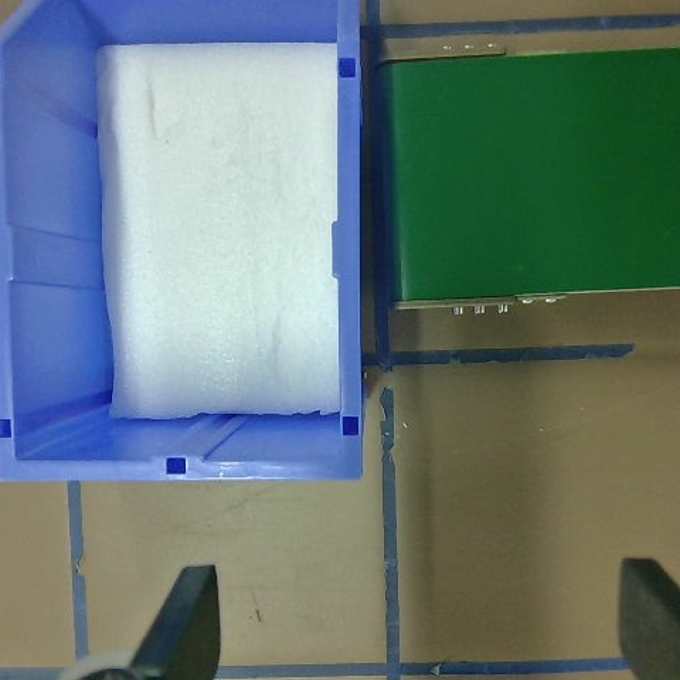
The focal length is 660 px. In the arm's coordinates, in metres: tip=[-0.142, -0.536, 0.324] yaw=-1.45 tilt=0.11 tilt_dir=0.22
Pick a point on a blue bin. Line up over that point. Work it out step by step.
Blue bin: pixel (54, 428)
Going straight down, the gripper lands at: (388, 415)
Offset right in the picture ≈ -0.205 m
Offset up in the picture ≈ 0.008 m
Picture right, in the arm's axes = (cos(yaw), sin(yaw)) = (cos(-1.45), sin(-1.45)) = (0.121, -0.993)
Picture up, in the arm's axes = (-sin(yaw), cos(yaw)) = (0.993, 0.121)
Move = offset right · picture right + offset up · picture up = -0.205 · (0.121, -0.993) + 0.008 · (0.993, 0.121) = (-0.017, 0.205) m
Target = tip + move = (-0.142, -0.536) + (-0.017, 0.205) = (-0.159, -0.331) m
Distance to move = √((-0.017)² + 0.205²) = 0.206 m
Lined up already (within 0.02 m)? 0.206 ≥ 0.02, so no
